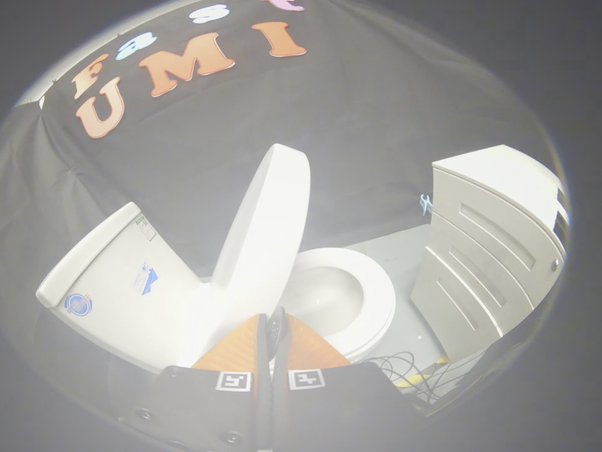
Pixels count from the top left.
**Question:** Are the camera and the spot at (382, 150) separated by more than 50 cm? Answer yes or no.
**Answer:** yes

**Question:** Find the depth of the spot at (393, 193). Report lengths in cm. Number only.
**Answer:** 113.6

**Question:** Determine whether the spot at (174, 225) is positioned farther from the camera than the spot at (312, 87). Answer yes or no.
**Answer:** yes

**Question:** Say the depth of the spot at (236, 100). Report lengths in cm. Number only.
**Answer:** 75.8

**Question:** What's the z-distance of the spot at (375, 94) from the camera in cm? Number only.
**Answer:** 80.1

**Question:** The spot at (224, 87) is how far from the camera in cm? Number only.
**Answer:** 69.9

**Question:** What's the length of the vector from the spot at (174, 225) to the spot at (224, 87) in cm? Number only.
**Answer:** 98.1

